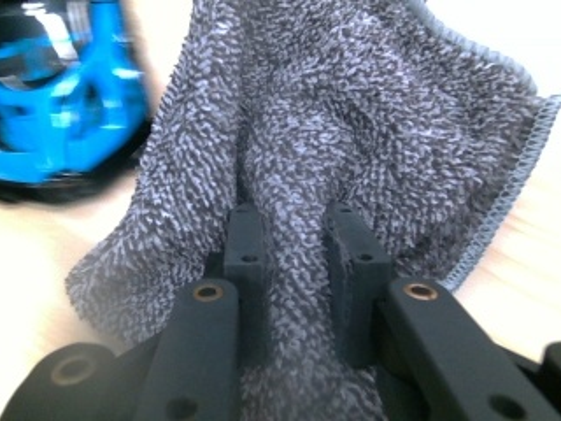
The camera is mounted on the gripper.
Operator: Looking at this photo, what's the depth of the surface at <511, 235> (millimetres)? Digits only.
Robot: 137
Operator: Is the surface at <363, 286> more than 30 millimetres from where the picture was taken?
Robot: yes
Operator: For this image, determine the depth of the surface at <267, 316>. Give it in millimetres. Digits only.
Robot: 80
